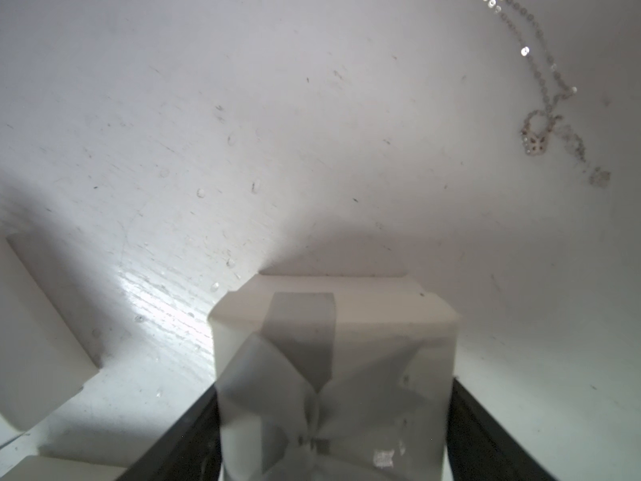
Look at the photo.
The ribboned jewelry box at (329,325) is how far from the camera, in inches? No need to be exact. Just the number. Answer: 3
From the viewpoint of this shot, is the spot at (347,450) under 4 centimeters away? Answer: Nope
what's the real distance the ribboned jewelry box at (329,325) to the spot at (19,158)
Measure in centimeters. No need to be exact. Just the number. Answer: 15
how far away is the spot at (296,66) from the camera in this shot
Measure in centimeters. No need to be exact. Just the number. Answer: 11
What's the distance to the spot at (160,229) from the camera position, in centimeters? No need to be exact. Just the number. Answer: 12
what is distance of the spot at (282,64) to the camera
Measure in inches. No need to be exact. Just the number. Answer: 4
